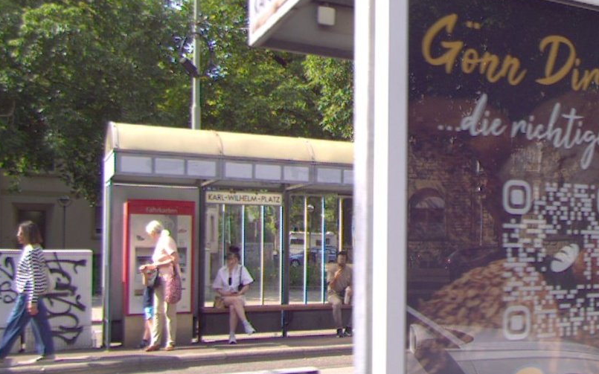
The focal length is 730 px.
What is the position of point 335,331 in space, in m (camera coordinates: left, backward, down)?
(-0.52, -10.43, 1.97)

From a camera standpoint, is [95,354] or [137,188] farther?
[137,188]

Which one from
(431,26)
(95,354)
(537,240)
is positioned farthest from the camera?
(95,354)

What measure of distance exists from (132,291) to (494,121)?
9.23 m

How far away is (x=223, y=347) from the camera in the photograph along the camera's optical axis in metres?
9.58

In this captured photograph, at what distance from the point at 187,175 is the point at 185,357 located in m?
3.18

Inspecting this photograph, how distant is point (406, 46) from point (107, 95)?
26.2 metres

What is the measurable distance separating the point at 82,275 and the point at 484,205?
367 inches

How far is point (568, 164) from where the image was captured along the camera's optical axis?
2.27 m

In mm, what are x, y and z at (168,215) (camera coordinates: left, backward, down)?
(1777, -11021, 394)

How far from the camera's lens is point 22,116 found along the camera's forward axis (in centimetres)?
2514

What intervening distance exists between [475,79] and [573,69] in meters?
0.39

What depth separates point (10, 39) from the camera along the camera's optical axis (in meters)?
22.5

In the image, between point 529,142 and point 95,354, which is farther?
point 95,354

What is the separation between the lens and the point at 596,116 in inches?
91.6

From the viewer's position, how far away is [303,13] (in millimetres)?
3421

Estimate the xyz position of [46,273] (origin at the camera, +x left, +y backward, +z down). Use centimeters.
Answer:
(291, -952, 100)

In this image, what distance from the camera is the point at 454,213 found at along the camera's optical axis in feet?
7.02

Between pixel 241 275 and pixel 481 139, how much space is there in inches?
374

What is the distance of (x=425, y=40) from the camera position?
81.9 inches

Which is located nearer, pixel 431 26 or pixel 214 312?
pixel 431 26

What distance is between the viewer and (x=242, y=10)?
324cm

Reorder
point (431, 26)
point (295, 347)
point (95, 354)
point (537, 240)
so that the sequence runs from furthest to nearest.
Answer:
point (295, 347) → point (95, 354) → point (537, 240) → point (431, 26)
